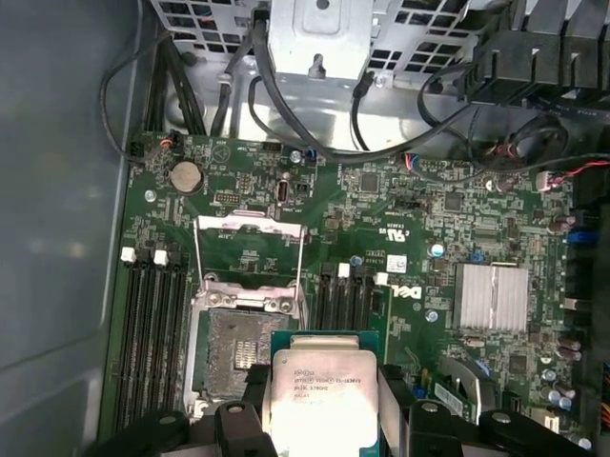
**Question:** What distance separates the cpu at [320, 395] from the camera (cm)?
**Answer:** Maybe 15.3 cm.

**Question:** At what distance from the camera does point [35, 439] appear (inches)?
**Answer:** 7.4 in, roughly.

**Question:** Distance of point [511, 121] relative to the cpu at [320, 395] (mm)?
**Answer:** 229 mm

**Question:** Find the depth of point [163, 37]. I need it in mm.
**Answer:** Roughly 245 mm from the viewpoint.

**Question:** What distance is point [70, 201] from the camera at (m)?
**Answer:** 0.196 m or so.

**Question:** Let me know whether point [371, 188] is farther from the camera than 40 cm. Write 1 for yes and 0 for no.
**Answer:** 0

